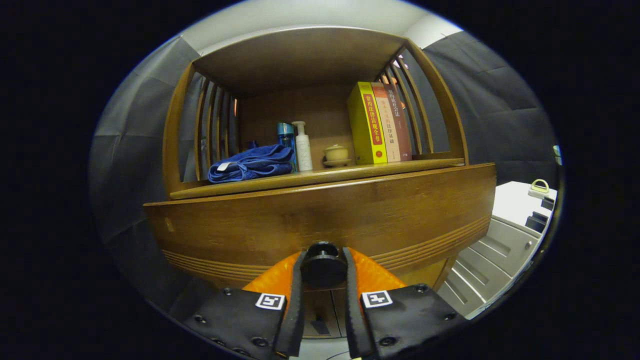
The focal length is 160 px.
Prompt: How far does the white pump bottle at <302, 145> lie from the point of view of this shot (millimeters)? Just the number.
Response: 516

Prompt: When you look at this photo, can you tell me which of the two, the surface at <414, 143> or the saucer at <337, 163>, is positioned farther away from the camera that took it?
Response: saucer at <337, 163>

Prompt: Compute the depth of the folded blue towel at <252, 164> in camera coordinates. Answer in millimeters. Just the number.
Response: 299

